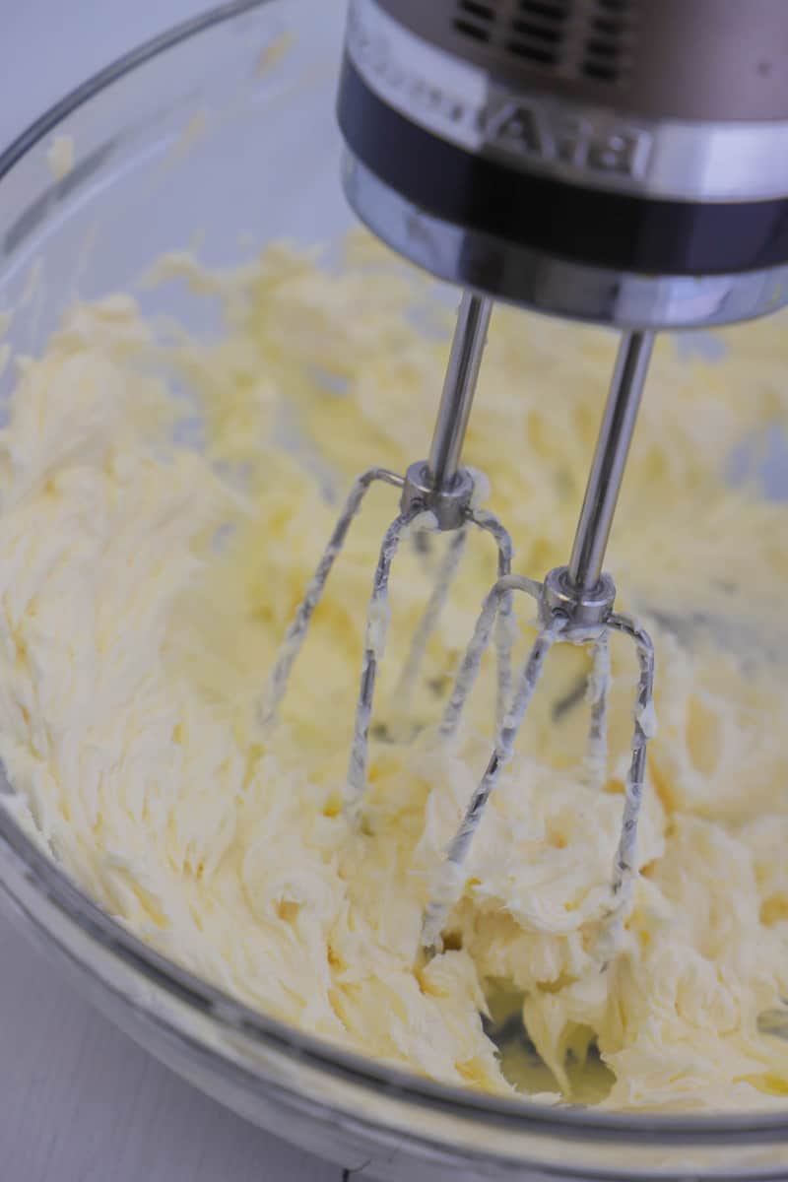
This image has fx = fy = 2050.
The depth of the beater wire loop located at [317, 591] is 20.1 inches.
